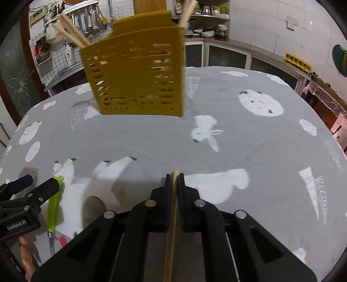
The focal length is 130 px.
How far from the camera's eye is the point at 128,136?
17.7cm

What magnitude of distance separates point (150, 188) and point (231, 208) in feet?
0.273

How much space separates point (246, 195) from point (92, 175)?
0.177m

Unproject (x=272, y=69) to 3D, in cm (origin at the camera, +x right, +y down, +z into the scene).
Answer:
(80.8, -60.4, 74.6)

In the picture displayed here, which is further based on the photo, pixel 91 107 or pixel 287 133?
pixel 91 107

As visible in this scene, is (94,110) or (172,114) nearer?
(172,114)

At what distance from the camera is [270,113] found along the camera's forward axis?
0.199 metres

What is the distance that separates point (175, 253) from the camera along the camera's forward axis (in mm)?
86

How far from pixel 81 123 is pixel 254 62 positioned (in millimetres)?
1262

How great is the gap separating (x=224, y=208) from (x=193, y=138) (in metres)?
0.093

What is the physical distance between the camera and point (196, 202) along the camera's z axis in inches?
3.04

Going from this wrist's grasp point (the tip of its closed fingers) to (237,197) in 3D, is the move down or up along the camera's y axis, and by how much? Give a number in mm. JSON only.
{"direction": "down", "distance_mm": 19}

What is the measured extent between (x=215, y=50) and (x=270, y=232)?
4.877 ft

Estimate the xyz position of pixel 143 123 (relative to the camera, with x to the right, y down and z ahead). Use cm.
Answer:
(-4.5, -2.8, 19.3)

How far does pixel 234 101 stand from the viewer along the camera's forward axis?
0.220 metres

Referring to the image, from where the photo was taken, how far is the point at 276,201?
0.104 metres

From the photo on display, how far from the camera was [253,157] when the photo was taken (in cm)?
14.4

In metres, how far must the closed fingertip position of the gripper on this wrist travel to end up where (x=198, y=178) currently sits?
0.025

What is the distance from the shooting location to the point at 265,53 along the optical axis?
73.3cm

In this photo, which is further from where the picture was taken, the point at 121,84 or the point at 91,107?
the point at 91,107

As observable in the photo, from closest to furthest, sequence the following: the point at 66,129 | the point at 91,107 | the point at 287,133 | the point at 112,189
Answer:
the point at 112,189 < the point at 287,133 < the point at 66,129 < the point at 91,107

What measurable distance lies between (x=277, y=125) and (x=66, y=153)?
0.353 m

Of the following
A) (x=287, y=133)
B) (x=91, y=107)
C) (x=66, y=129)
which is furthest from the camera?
(x=91, y=107)

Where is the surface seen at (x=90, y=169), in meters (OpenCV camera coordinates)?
(-0.106, 0.034, 0.144)

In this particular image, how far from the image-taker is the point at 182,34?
0.382ft

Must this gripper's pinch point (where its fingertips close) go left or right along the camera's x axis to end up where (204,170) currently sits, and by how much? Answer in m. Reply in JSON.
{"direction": "right", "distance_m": 0.032}

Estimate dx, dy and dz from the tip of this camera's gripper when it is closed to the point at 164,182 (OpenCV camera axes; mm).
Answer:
(-11, 5, 3)
